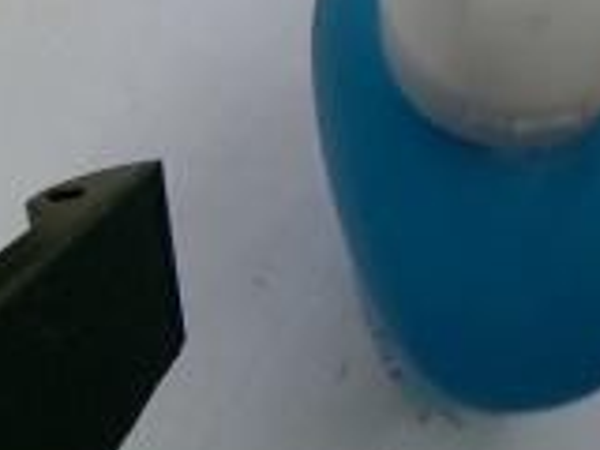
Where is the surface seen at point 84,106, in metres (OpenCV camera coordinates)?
(-0.071, -0.040, 0.295)

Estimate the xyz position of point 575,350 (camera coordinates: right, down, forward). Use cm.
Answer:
(3.8, 1.8, 11.0)

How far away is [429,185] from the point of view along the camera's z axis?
0.340ft

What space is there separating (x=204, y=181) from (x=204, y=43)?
0.05 m

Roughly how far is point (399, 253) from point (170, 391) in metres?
0.18

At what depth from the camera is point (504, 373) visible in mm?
113

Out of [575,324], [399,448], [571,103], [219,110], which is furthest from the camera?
[219,110]

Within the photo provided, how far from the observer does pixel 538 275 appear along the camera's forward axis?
105mm

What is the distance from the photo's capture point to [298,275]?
275 millimetres

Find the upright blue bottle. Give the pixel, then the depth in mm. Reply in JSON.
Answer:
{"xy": [508, 215], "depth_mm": 102}

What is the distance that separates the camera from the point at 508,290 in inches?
4.18

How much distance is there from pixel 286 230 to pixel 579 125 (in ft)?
0.63

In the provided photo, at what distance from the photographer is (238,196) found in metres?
0.28

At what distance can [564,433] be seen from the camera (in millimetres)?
255

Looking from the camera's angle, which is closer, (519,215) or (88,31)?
(519,215)

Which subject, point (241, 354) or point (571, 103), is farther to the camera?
point (241, 354)

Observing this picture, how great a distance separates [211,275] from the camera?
278 millimetres
